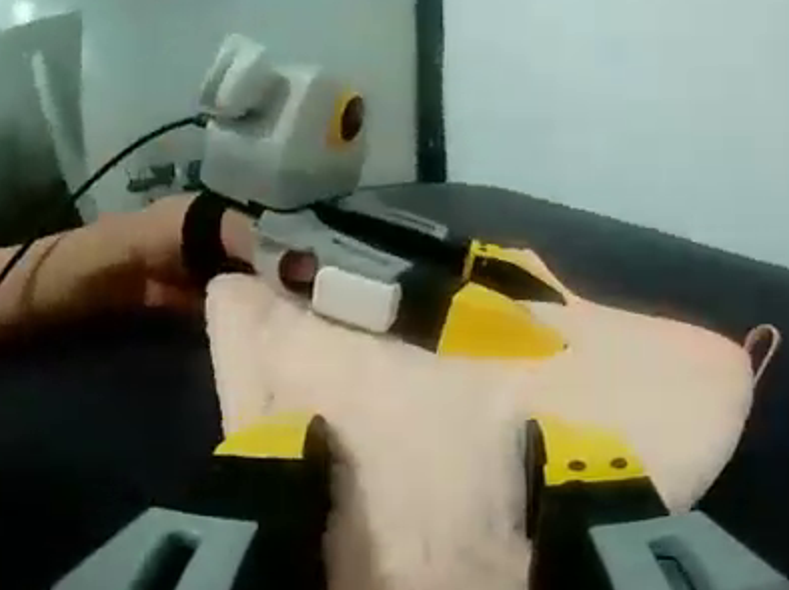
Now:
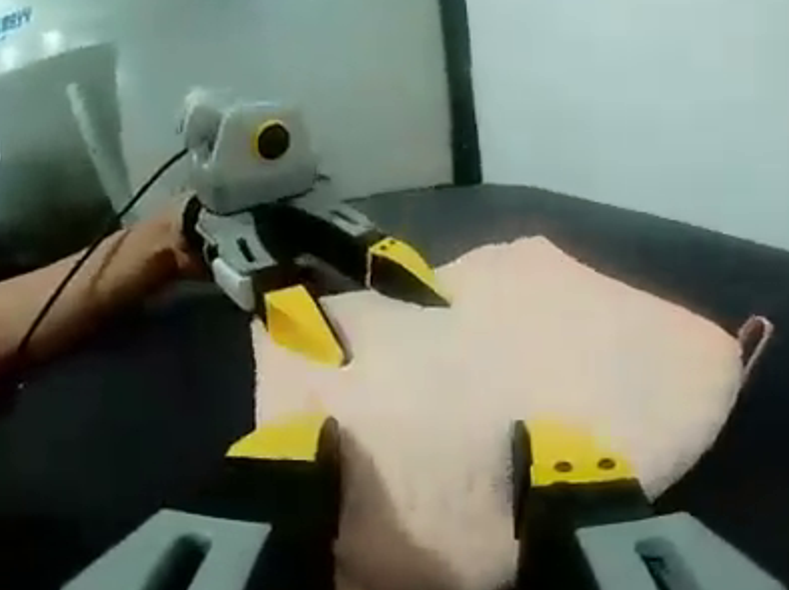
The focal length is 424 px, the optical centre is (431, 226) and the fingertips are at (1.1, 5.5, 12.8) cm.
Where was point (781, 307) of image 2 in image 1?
[783, 320]
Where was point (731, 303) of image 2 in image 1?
[731, 314]
